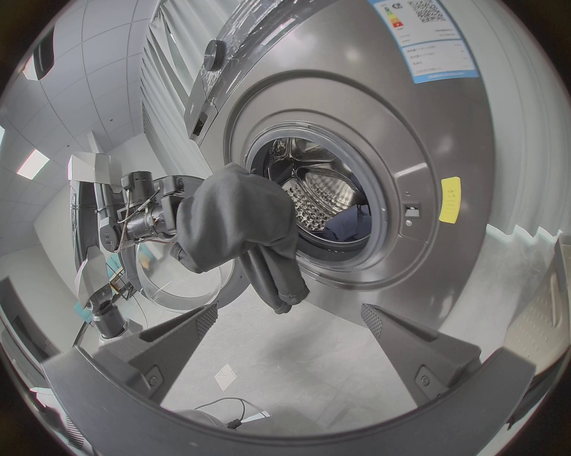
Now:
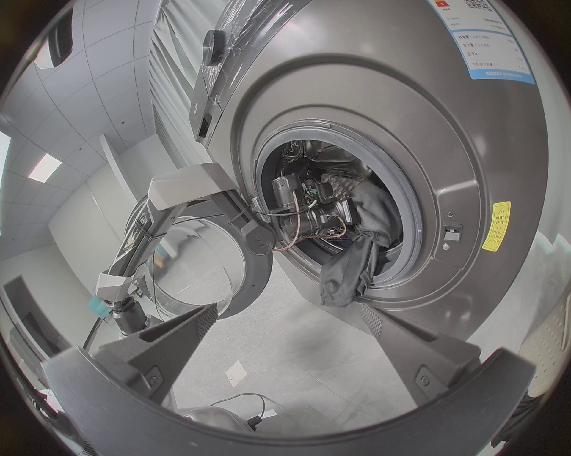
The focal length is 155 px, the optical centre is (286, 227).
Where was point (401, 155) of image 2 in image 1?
[364, 148]
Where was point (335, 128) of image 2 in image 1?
[312, 127]
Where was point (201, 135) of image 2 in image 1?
[195, 133]
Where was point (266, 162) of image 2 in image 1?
[255, 158]
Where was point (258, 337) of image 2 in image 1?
[247, 332]
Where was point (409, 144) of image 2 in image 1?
[369, 138]
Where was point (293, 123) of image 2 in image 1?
[279, 124]
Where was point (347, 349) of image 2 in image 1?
[333, 338]
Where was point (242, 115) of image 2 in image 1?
[235, 116]
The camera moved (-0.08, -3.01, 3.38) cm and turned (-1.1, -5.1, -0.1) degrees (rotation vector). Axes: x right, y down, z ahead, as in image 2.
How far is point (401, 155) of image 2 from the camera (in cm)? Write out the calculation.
Same point in image 1: (364, 148)
Lens distortion: too large to triangulate
Depth ≈ 11.6 cm
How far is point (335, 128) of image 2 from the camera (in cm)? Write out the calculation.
Same point in image 1: (312, 127)
Lens distortion: too large to triangulate
Depth ≈ 14.1 cm
